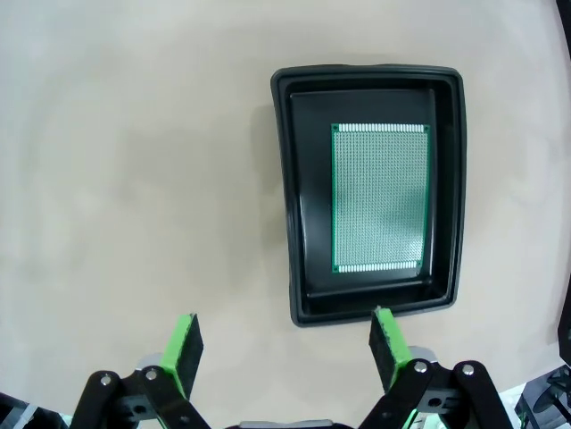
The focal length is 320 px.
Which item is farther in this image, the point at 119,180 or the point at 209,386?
the point at 209,386

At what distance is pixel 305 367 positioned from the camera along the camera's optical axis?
298 mm

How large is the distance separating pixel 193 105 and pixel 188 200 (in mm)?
76

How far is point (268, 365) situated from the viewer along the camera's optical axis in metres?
0.297

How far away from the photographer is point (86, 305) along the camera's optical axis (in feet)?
0.915

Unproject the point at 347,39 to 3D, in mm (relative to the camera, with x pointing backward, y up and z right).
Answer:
(-216, 136, 47)

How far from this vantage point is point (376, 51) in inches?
8.60

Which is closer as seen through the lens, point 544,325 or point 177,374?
point 177,374

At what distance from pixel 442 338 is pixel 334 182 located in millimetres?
202

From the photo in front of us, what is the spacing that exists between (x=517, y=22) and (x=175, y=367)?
365mm

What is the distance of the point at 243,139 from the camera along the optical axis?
23.7 centimetres

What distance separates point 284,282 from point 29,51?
0.331 metres

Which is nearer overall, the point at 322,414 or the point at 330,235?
the point at 330,235

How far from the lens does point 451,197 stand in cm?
22.7

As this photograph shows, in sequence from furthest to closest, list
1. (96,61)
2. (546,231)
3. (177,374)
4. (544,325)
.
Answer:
(544,325) → (546,231) → (96,61) → (177,374)

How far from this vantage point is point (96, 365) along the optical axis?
0.303 metres

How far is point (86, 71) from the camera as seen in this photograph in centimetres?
21.7

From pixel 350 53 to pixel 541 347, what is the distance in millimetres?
422

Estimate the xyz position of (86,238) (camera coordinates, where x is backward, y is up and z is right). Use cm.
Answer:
(-25.8, -1.7, -18.4)

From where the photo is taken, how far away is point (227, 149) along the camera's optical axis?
0.786ft

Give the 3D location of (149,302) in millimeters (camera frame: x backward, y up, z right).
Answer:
(-277, -78, -127)

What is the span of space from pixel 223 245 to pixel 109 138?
0.133m

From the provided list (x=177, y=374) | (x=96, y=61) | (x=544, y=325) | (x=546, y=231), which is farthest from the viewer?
(x=544, y=325)
